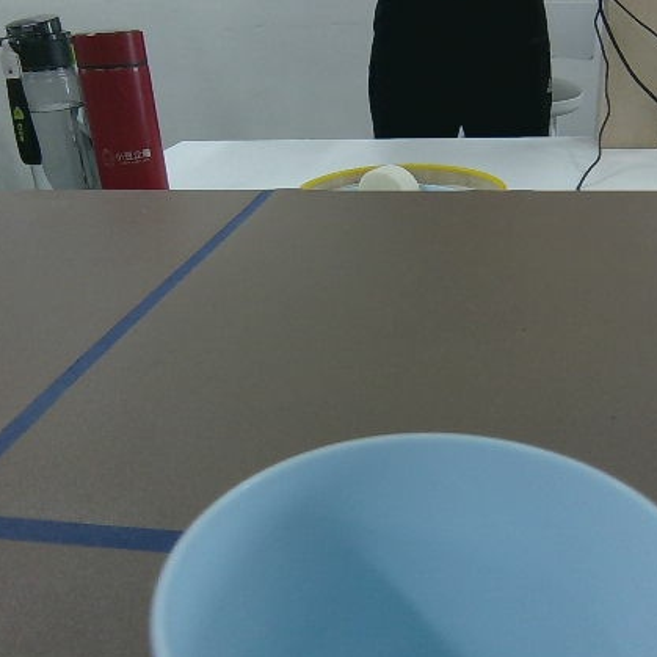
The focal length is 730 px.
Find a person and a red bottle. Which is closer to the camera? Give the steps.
Person: pixel (453, 19), depth: about 146.9 cm
Red bottle: pixel (118, 112), depth: about 68.0 cm
Compare the depths: 68.0 < 146.9
Answer: red bottle
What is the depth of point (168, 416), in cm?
30.5
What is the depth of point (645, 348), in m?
0.339
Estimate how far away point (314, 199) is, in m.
0.584
